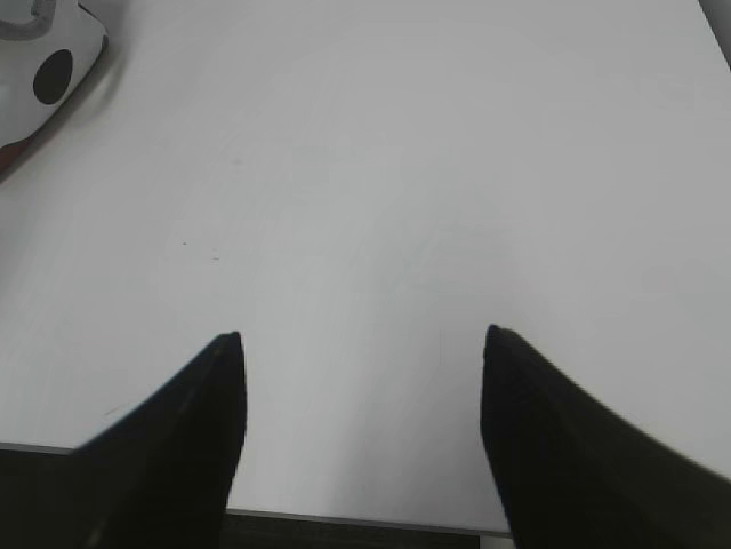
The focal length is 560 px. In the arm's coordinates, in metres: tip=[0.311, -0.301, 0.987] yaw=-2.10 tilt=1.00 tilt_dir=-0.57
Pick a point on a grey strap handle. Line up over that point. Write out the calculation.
Grey strap handle: at (41, 28)
Going straight down, the gripper lands at: (330, 523)
Offset right in the picture ≈ -0.222 m
Offset up in the picture ≈ 0.326 m
Picture right, in the arm's axes = (cos(yaw), sin(yaw)) = (cos(-2.10), sin(-2.10)) = (-0.505, -0.863)
Picture up, in the arm's axes = (-sin(yaw), cos(yaw)) = (0.863, -0.505)
Move = offset right × picture right + offset up × picture up = -0.222 × (-0.505, -0.863) + 0.326 × (0.863, -0.505) = (0.393, 0.027) m
New position = tip + move = (0.311, -0.301) + (0.393, 0.027) = (0.704, -0.274) m
Length of the move = √(0.393² + 0.027²) = 0.394 m
Lined up already (within 0.02 m)? 0.394 ≥ 0.02, so no
